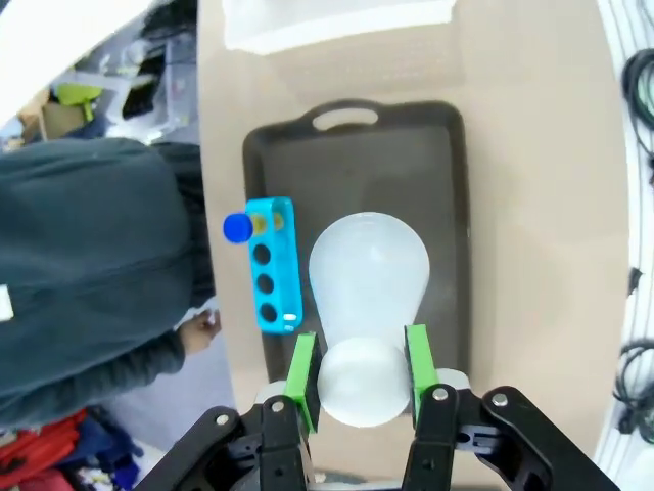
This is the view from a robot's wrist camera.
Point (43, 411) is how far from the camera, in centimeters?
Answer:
Looks like 42 cm.
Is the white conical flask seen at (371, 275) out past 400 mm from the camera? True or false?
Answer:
false
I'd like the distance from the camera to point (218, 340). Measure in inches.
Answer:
About 70 in from the camera.
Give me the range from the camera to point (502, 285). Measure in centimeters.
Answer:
Approximately 42 cm.
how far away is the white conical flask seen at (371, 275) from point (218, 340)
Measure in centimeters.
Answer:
That's roughly 174 cm.
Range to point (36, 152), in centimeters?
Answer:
Point (36, 152) sits about 40 cm away.
